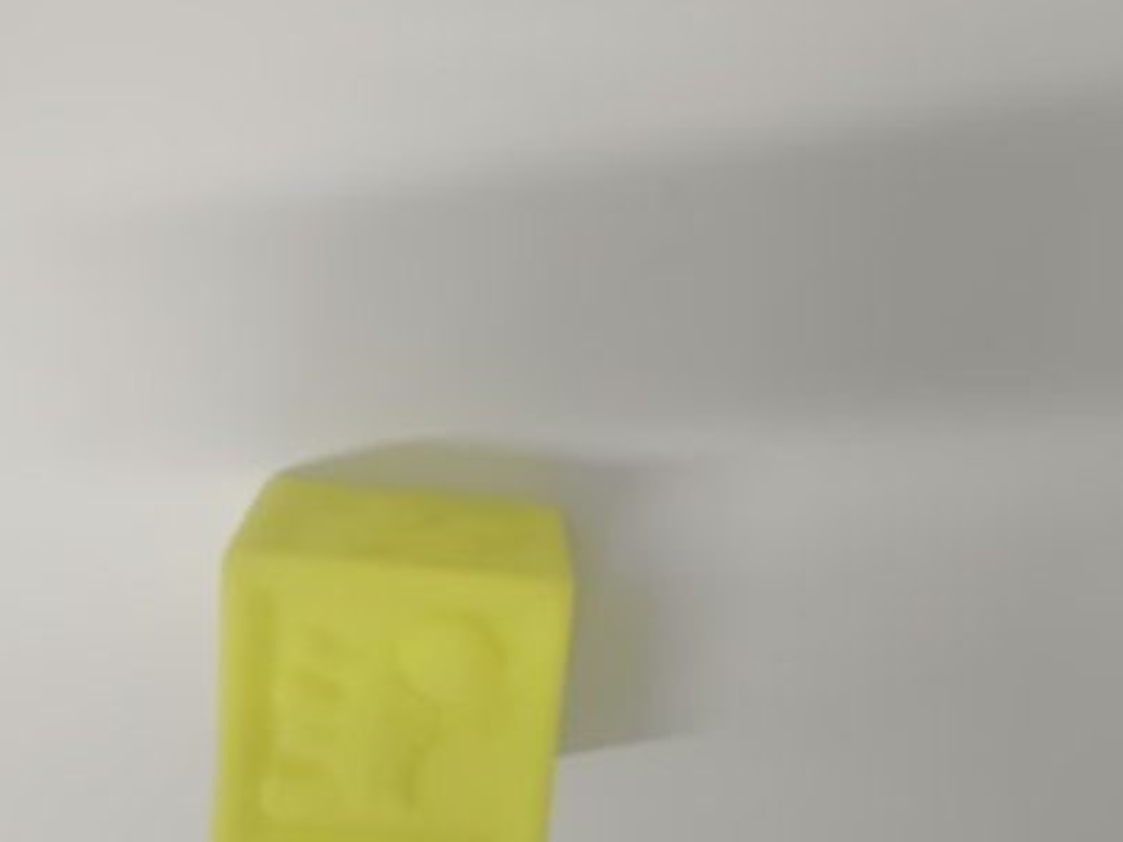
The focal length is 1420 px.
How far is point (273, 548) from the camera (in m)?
0.222
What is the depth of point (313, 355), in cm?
25.7
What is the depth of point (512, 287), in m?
0.254
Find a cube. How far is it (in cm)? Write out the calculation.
Pixel: (397, 621)
Edges: (223, 674), (559, 695)
Size in pixels = √((559 − 223)² + (695 − 674)²) = 337 px
True size ≈ 5.2 cm
Distance = focal length × true size / size in pixels = 1420 × 5.2 / 337 = 21.9 cm
